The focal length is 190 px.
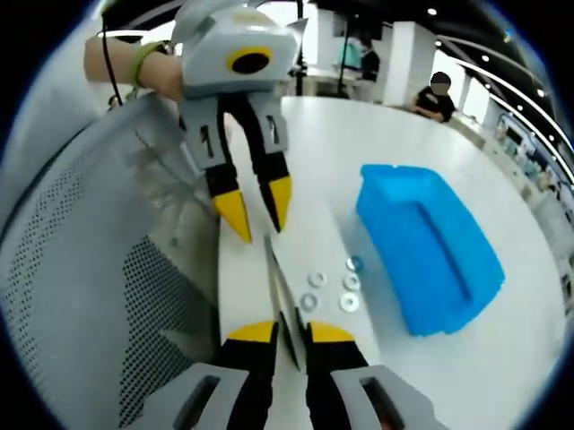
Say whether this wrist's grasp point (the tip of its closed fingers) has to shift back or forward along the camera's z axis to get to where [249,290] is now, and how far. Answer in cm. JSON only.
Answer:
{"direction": "forward", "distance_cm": 2.3}

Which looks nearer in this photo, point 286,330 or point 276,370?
point 276,370

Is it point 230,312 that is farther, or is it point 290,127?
point 290,127

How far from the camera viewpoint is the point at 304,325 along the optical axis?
0.131 meters

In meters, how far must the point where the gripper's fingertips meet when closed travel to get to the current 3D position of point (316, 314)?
0.021

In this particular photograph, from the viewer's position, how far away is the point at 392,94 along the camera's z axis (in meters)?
2.586

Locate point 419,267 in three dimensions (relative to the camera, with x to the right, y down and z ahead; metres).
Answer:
(0.093, 0.028, 0.112)

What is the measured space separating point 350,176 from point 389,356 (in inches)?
8.93

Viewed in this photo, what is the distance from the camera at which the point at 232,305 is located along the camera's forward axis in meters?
0.140

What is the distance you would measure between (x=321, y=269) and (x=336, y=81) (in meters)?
2.128

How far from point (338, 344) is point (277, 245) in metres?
0.116

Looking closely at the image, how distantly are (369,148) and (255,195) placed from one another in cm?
24.3

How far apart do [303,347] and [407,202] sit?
215 mm

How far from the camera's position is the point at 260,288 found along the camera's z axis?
150 millimetres

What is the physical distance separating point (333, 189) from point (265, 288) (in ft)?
0.487

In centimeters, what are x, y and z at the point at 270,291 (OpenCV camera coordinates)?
(-1.6, 5.2, 14.9)

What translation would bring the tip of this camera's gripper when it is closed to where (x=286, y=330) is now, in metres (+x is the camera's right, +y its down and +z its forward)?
(-0.006, 0.015, 0.003)

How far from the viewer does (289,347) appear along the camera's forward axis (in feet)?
0.396

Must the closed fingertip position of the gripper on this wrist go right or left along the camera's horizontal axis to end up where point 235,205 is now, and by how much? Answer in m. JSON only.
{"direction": "left", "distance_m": 0.046}

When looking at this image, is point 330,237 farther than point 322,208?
No

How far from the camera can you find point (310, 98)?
0.573 meters

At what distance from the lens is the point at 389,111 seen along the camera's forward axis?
570 millimetres

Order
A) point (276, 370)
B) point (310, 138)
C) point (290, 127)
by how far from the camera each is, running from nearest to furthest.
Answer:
1. point (276, 370)
2. point (310, 138)
3. point (290, 127)

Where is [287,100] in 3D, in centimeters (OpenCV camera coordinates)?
(-0.7, -42.3, 53.0)

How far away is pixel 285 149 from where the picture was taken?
0.155 m

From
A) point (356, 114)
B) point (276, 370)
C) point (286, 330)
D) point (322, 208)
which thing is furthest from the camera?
point (356, 114)

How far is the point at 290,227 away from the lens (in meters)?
0.192
